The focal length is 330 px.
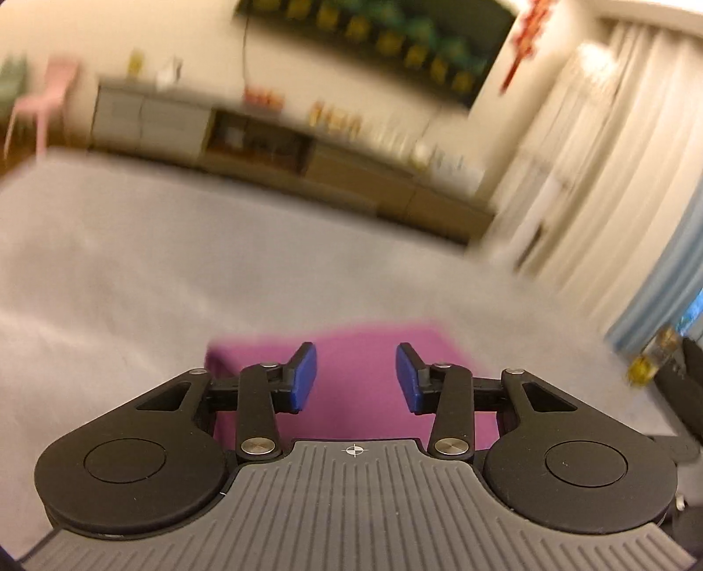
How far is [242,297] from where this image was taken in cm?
30.4

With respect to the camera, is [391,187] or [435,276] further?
[391,187]

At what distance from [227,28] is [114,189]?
1.523 m

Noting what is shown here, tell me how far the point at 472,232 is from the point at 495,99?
948 mm

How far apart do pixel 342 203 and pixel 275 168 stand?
1.261 feet

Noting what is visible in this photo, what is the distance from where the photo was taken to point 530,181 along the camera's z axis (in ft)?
6.035

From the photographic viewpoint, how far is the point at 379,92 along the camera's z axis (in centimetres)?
168.0

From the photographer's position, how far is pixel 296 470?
0.185 feet

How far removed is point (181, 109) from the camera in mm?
1168

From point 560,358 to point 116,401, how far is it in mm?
617

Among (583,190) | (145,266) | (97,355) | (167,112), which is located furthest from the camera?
(583,190)

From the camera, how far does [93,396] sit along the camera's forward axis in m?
0.154

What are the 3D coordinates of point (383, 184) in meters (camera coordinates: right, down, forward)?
(0.121, -0.469, 1.626)

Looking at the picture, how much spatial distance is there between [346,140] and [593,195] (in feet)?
5.443

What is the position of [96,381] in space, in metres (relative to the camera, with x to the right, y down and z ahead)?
(-0.180, 0.072, 0.164)

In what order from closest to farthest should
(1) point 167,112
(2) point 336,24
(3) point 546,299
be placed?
(3) point 546,299 → (1) point 167,112 → (2) point 336,24

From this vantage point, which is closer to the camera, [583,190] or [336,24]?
[336,24]

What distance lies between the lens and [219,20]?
1.207m

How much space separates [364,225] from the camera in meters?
0.592

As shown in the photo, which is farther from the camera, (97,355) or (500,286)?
(500,286)

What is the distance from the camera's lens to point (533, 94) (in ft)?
6.113

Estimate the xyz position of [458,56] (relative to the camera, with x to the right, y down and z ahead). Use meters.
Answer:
(0.570, -1.273, 1.534)

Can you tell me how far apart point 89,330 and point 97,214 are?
0.187 meters
